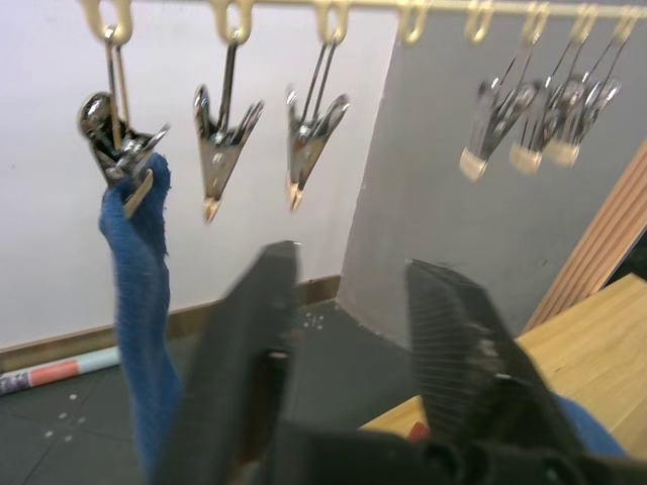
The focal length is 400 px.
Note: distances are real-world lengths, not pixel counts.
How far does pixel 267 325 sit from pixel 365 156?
3.630 ft

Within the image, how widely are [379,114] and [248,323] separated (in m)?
1.11

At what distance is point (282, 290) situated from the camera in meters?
0.08

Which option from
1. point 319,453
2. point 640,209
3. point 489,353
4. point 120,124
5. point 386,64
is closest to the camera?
point 319,453

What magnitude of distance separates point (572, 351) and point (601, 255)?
7.90 inches

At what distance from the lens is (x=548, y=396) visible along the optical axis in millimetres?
62

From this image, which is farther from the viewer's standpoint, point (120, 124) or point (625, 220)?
point (625, 220)

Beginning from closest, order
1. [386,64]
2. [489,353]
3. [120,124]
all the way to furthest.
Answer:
[489,353]
[120,124]
[386,64]

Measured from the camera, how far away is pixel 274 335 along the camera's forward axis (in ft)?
0.22

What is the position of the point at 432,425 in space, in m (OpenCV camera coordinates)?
(0.021, 0.034, 0.074)

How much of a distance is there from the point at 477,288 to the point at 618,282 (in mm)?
441

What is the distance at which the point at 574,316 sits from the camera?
37.8cm

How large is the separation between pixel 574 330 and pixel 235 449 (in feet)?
1.31

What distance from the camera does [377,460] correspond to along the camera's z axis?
48 millimetres

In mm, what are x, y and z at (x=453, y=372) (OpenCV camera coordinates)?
(23, 23, 71)

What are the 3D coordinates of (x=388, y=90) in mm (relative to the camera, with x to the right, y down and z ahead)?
(173, -400, 1033)

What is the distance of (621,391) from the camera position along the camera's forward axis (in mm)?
306

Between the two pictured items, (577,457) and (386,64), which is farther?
(386,64)

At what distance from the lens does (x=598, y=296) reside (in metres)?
0.40

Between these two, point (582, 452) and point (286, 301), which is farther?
point (286, 301)

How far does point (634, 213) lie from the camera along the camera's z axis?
44.2 cm

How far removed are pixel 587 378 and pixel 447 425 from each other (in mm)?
327

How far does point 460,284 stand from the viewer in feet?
0.28
